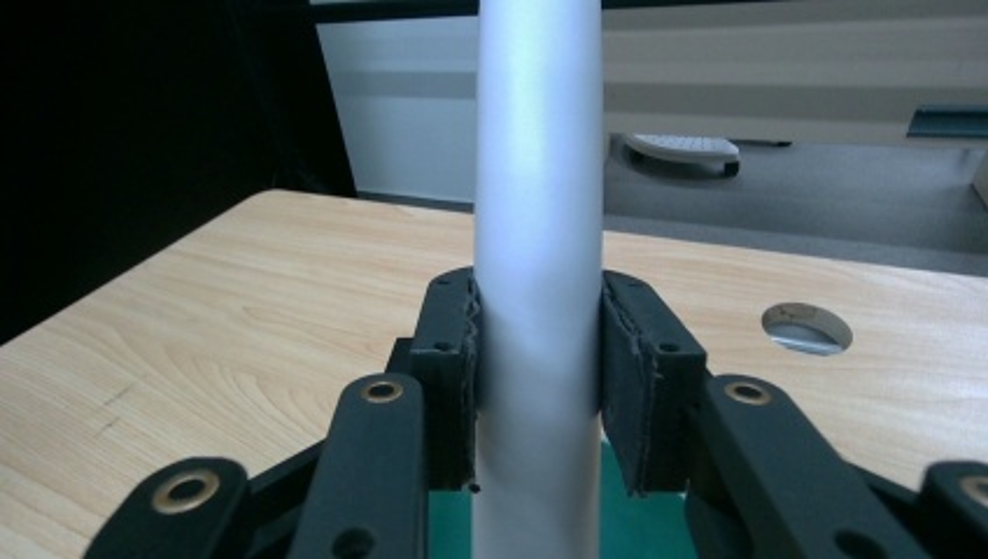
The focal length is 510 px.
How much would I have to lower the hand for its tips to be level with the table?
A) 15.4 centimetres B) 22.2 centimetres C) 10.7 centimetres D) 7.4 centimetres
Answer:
A
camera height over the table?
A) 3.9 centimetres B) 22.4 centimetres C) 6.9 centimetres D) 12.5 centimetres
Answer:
B
